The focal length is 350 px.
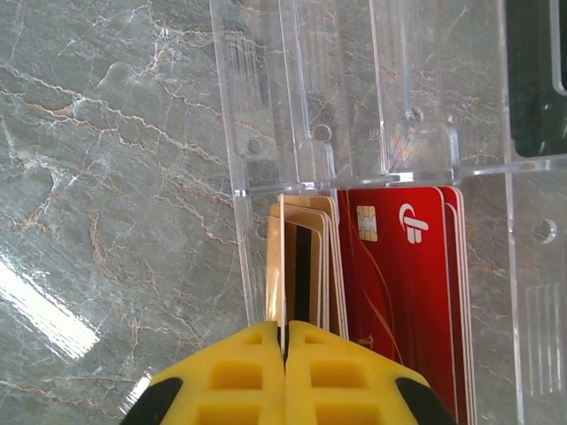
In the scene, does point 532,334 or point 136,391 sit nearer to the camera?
point 136,391

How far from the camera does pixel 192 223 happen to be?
149mm

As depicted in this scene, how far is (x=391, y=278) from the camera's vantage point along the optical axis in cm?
10.0

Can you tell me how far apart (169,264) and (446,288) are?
11.1cm

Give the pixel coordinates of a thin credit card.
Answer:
(282, 257)

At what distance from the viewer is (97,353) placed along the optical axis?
148mm

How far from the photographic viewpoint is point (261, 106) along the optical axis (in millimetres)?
149

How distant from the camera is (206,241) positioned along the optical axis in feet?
0.494

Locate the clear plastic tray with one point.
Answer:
(301, 88)

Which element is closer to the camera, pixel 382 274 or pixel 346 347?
pixel 346 347

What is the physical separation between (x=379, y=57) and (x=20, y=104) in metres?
0.151

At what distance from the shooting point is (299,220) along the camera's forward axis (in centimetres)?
11.2

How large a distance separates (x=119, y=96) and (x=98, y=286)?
8.0cm

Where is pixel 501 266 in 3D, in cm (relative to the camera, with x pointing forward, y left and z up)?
(16.9, -10.6, -2.8)

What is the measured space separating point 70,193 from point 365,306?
12.5 centimetres

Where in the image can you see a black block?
(536, 80)

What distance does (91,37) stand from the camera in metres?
0.139

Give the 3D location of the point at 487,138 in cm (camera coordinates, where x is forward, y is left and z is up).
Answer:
(16.3, -9.5, 3.4)

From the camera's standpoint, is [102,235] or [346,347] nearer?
[346,347]

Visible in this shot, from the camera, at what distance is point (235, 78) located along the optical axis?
0.482ft
